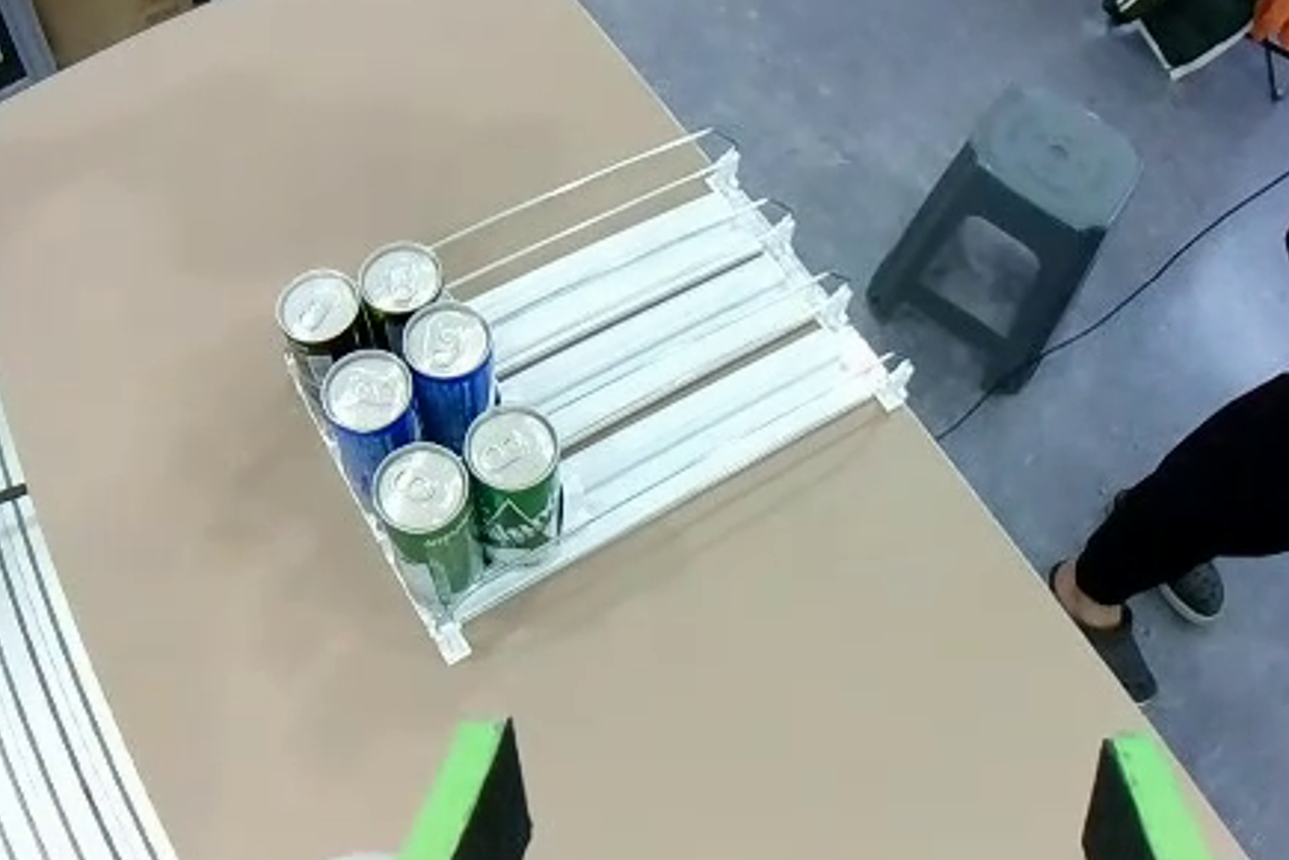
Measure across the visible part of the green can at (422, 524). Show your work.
True size: about 4.5 cm
Opposite edges: (387, 531), (469, 515)
Size in pixels = sqrt((469 - 387)^2 + (531 - 515)^2) = 84 px
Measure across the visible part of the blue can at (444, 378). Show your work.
True size: about 4.2 cm
Opposite edges: (415, 380), (489, 375)
Size in pixels = sqrt((489 - 415)^2 + (380 - 375)^2) = 74 px
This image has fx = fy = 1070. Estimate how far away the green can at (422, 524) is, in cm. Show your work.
Depth = focal length * true size / size in pixels = 1070 * 4.5 / 84 = 57.3 cm
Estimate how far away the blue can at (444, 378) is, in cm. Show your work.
Depth = focal length * true size / size in pixels = 1070 * 4.2 / 74 = 60.7 cm
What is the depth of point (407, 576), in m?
0.616
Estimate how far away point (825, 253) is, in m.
1.964
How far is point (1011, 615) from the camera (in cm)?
72.8
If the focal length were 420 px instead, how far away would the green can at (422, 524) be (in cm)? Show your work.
Depth = focal length * true size / size in pixels = 420 * 4.5 / 84 = 22.5 cm
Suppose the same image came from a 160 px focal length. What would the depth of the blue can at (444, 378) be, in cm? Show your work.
Depth = focal length * true size / size in pixels = 160 * 4.2 / 74 = 9.1 cm
